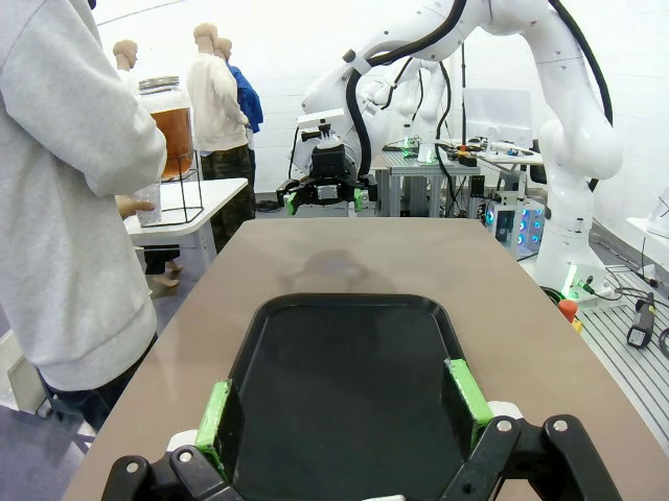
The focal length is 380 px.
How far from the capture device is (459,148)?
8.075ft

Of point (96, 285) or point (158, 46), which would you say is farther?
point (158, 46)

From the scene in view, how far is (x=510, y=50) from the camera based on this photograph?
11.052 feet

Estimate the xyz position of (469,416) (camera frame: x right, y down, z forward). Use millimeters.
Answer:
(40, 48, 102)

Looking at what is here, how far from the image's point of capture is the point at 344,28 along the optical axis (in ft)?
10.485

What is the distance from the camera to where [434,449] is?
31.5 centimetres

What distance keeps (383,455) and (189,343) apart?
29.7 cm

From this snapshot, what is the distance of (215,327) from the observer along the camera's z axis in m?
0.511

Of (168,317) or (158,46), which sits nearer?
(168,317)

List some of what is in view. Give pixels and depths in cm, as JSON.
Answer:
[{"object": "cup", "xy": [152, 214], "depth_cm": 97.2}, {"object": "drink", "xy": [176, 137], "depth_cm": 85.1}]

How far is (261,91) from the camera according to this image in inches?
137.01

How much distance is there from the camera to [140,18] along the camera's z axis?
313.5 centimetres

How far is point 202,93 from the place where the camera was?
2.008 meters

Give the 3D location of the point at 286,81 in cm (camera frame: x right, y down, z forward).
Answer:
(-48.1, -172.6, 344.0)

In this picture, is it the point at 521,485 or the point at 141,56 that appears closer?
the point at 521,485

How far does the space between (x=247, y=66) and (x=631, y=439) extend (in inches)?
154.38

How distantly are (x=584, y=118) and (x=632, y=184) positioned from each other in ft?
8.597

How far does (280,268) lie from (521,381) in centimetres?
44.2
